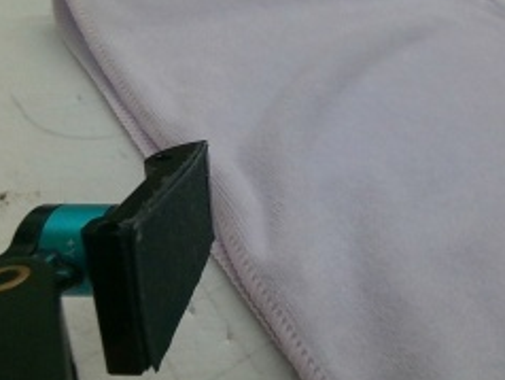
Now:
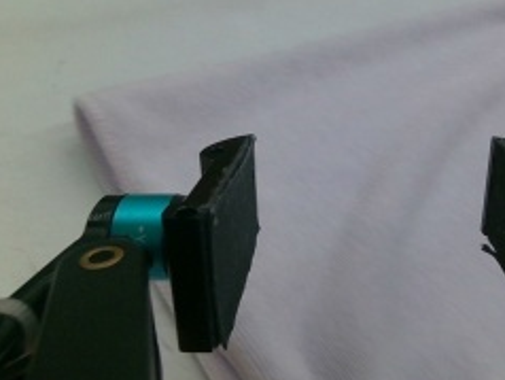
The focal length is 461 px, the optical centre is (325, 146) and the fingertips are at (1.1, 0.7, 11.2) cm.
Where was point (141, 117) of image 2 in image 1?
[111, 4]
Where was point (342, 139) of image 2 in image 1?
[280, 46]
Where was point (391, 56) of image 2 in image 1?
[328, 1]
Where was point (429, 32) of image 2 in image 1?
out of view
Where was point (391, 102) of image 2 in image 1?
[325, 29]
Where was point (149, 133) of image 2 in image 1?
[117, 17]
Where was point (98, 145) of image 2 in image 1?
[72, 16]
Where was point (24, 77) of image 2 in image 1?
out of view
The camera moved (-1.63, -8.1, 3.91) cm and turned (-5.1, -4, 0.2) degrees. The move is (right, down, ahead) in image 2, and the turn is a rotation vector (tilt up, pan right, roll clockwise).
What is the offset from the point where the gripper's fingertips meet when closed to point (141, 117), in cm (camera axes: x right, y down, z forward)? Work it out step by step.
In image 1: (111, 4)
Lens distortion: small
With the camera's turn undone = (111, 4) rotated by (5.1, 4, -0.2) degrees = (142, -37)
Parallax in y = -37 − 117 = -154 px
Pixels from centre = -37 − 146 = -183 px
Depth = (focal length × move down − pixels from centre × move ahead) / parallax = (461 × (-8.1) − (-183) × 3.91) / (-154) = (-3734.1 − (-715.53)) / (-154) = -3018.57 / (-154) = 19.6 cm
Right of the camera = (x − centre x) × depth / focal length = (141 − 325) × 19.6 / 461 = -7.8 cm
Down from the camera = (y − centre y) × depth / focal length = (117 − 146) × 19.6 / 461 = -1.2 cm
Offset = (right, down, depth) − fingertips = (-7.8, -1.2, 19.6) − (1.1, 0.7, 11.2) = (-8.9, -1.9, 8.4) cm
Would closing now pinch that exact spot? no
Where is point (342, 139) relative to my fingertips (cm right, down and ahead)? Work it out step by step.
In image 1: (280, 46)
Lens distortion: small
With the camera's turn undone = (280, 46) rotated by (5.1, 4, -0.2) degrees = (311, 3)
Parallax in y = 3 − 139 = -136 px
Pixels from centre = 3 − 146 = -143 px
Depth = (focal length × move down − pixels from centre × move ahead) / parallax = (461 × (-8.1) − (-143) × 3.91) / (-136) = (-3734.1 − (-559.13)) / (-136) = -3174.97 / (-136) = 23.3 cm
Right of the camera = (x − centre x) × depth / focal length = (342 − 325) × 23.3 / 461 = 0.9 cm
Down from the camera = (y − centre y) × depth / focal length = (139 − 146) × 23.3 / 461 = -0.4 cm
Offset = (right, down, depth) − fingertips = (0.9, -0.4, 23.3) − (1.1, 0.7, 11.2) = (-0.2, -1.1, 12.1) cm
Would closing now pinch that exact spot? no
